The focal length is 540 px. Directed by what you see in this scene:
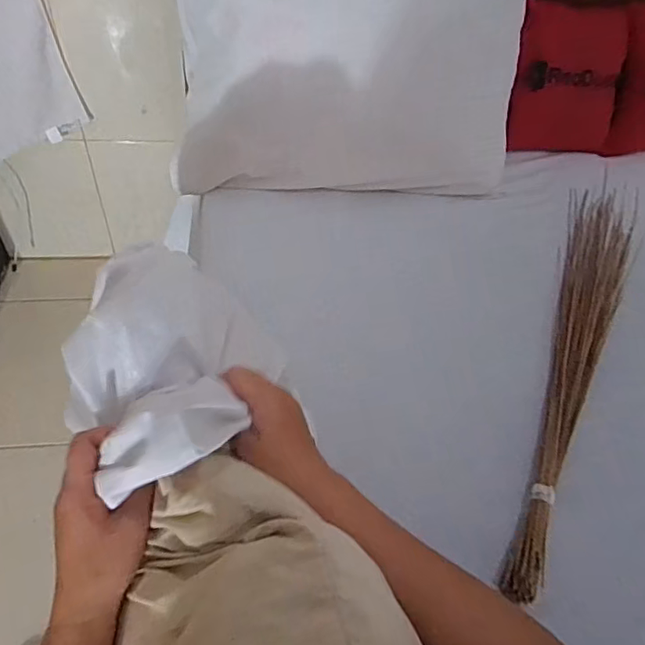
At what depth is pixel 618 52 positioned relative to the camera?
3.072 ft

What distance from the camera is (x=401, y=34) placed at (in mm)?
770

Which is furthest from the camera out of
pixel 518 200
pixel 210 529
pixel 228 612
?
pixel 518 200

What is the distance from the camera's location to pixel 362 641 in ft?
1.081

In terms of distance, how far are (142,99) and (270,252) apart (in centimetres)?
52.9

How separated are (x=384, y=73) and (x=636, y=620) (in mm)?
925

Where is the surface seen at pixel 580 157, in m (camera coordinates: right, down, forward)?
(0.493, -0.318, 1.047)

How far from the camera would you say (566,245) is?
36.41 inches

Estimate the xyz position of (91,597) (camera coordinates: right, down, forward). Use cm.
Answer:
(-14.9, 17.6, 35.8)

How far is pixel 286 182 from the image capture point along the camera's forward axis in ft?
2.866

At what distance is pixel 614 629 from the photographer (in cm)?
92.6

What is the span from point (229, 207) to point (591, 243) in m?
0.601

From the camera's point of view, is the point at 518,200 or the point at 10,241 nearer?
the point at 518,200

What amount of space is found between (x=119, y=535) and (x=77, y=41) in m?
0.961

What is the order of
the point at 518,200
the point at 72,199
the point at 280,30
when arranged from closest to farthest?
the point at 280,30 → the point at 518,200 → the point at 72,199

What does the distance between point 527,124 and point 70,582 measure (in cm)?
106.0

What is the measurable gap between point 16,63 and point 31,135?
161 millimetres

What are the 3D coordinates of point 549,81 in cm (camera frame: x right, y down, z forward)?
(39.8, -42.5, 94.9)

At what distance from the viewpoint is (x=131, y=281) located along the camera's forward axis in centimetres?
48.5

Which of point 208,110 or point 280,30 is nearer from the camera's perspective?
point 280,30

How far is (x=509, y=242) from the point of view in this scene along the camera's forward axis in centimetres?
92.0

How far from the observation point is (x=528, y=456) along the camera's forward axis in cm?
72.1
